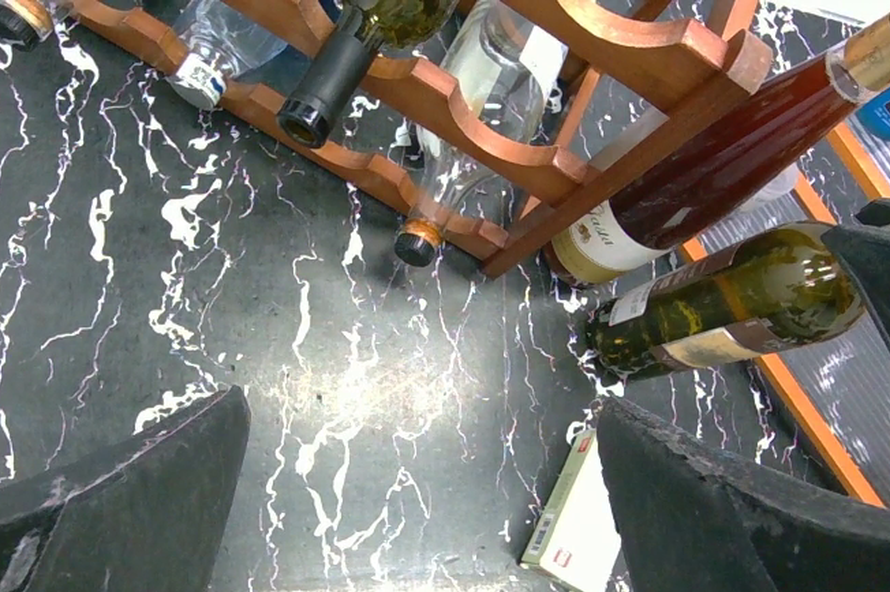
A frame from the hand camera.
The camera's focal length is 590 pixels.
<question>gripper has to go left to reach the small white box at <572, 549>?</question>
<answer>No.</answer>
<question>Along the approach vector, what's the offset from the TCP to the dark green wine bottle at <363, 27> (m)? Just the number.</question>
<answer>0.248</answer>
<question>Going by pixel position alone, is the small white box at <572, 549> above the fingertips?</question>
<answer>No.</answer>
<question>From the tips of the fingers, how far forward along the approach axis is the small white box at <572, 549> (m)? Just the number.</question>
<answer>0.069</answer>
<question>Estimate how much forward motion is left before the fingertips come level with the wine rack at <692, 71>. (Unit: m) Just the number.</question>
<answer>0.167</answer>
